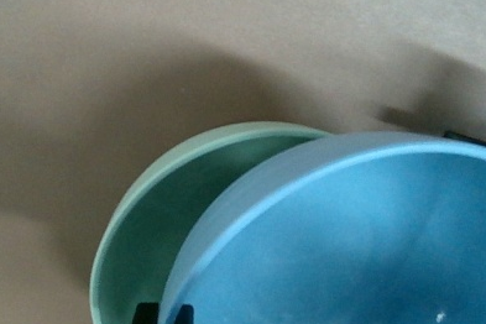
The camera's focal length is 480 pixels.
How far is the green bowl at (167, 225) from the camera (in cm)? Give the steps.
Actual size ≈ 10.1 cm
Edge pixels: (90, 302), (264, 123)
Size in the image = √((264 − 90)² + (302 − 123)²) = 250 px
Distance = focal length × actual size ÷ size in the image = 480 × 10.1 ÷ 250 = 19.4 cm
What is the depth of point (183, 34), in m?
0.195
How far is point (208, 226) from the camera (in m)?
0.135
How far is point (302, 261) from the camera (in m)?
0.188
